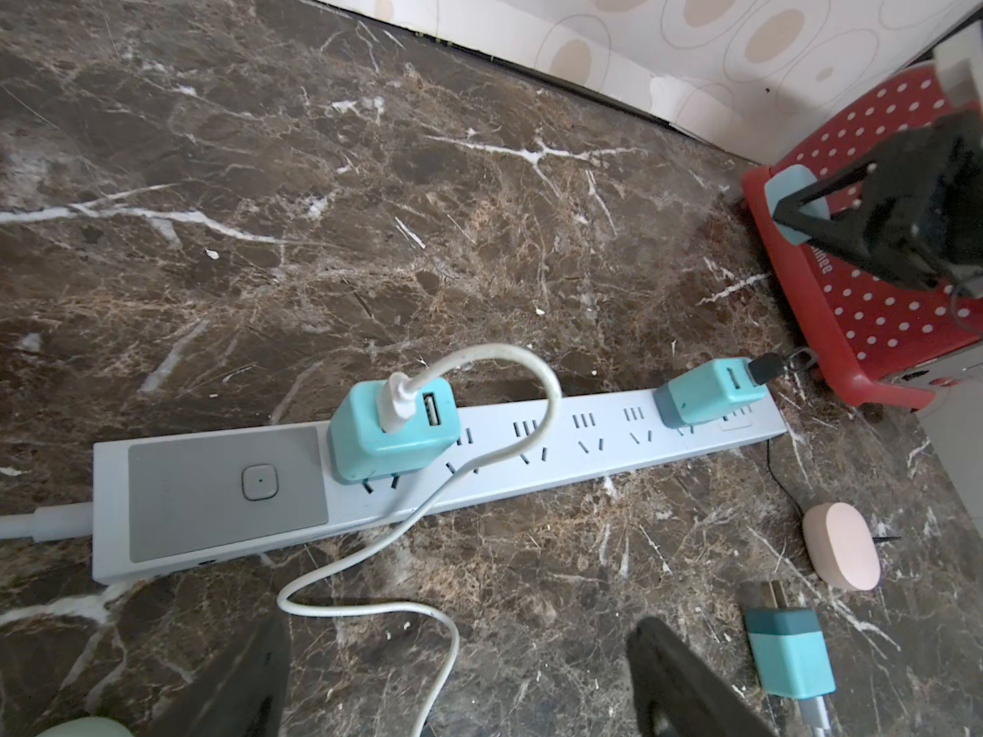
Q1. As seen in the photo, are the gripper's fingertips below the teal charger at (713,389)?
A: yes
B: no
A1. A: yes

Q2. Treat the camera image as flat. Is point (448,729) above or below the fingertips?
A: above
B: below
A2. B: below

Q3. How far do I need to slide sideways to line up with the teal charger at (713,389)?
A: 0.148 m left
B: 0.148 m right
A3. B: 0.148 m right

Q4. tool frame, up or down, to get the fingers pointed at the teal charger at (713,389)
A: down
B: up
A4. A: down

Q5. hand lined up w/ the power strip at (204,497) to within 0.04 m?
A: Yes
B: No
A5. B: No

